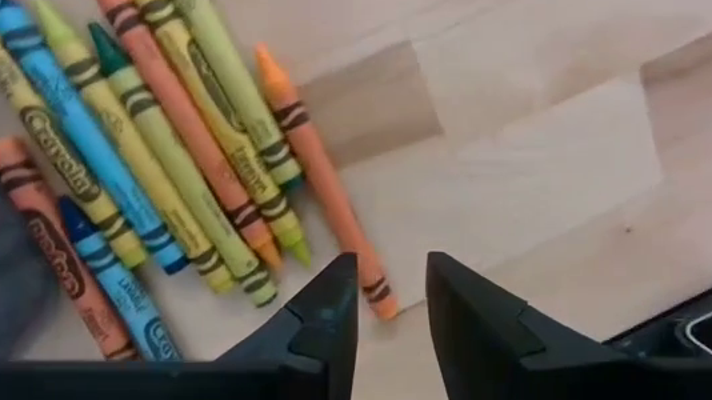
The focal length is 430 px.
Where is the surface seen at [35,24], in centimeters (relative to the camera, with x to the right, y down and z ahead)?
(-8.5, -4.6, 11.3)

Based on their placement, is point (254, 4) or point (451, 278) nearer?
point (451, 278)

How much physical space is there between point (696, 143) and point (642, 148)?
2.2 cm

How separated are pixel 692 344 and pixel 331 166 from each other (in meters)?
0.14

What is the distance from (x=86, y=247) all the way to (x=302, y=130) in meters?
0.07

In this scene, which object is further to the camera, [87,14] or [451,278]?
[87,14]

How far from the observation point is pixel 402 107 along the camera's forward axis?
0.13 meters

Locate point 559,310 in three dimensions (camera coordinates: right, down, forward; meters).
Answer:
(0.076, 0.041, 0.160)

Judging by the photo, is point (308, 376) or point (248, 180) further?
point (248, 180)

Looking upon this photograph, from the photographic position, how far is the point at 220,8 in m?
0.12

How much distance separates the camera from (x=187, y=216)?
0.414ft

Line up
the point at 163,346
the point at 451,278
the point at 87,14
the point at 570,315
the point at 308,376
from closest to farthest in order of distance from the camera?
the point at 308,376 → the point at 451,278 → the point at 87,14 → the point at 163,346 → the point at 570,315

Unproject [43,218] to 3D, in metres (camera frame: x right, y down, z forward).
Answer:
(-0.089, 0.005, 0.121)

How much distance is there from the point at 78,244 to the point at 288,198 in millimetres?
62

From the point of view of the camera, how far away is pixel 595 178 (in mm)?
149

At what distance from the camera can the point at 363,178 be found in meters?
0.14

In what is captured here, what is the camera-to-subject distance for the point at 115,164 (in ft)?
0.39

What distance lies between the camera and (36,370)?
0.115 ft

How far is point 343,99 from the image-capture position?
5.13 inches

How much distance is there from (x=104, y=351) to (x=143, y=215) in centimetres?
4.6

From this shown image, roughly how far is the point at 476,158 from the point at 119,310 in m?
0.12

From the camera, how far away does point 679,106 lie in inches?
5.79

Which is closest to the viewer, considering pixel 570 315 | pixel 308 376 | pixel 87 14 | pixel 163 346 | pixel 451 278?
pixel 308 376
